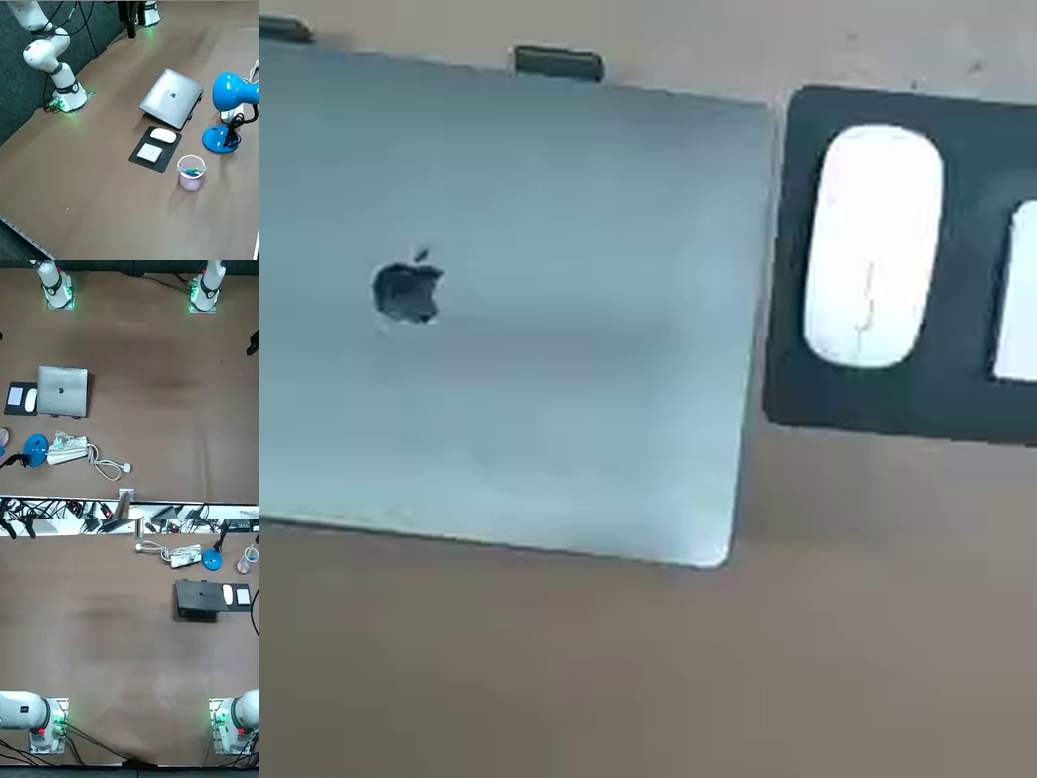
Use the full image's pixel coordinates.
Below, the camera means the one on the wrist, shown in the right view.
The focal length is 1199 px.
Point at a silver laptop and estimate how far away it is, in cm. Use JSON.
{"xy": [399, 328], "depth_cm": 51.6}
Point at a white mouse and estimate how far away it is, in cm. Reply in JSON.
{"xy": [868, 245], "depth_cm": 55.2}
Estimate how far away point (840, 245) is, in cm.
55.2
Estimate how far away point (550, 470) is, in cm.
51.1
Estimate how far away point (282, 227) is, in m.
0.520
